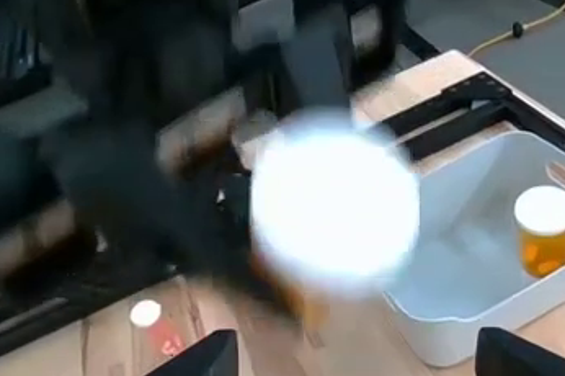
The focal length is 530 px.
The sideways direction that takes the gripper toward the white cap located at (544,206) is right.
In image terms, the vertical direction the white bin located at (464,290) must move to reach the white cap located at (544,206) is up.
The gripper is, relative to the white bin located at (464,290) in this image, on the left.
